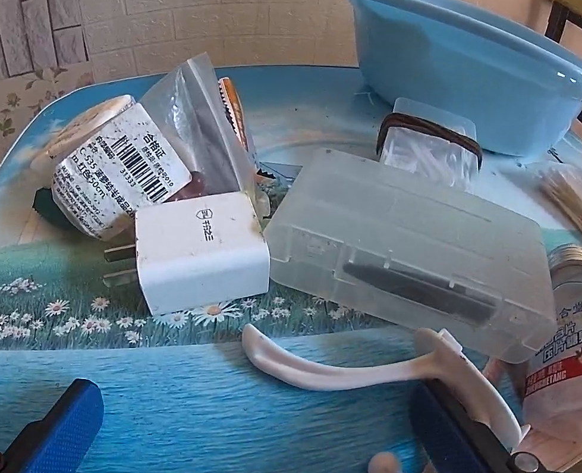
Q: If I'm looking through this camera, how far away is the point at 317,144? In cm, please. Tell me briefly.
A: The point at 317,144 is at a depth of 21.7 cm.
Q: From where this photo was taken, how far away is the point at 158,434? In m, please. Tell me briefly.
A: The point at 158,434 appears at a camera distance of 0.095 m.
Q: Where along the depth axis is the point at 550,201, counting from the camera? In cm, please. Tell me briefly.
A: The point at 550,201 sits 20.9 cm from the camera.
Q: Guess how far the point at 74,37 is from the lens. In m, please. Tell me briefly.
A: In camera coordinates, the point at 74,37 has a depth of 0.602 m.
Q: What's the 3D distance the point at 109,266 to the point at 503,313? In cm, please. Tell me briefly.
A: Measured point to point, the point at 109,266 and the point at 503,313 are 15.3 cm apart.
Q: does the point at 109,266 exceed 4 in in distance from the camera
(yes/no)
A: yes
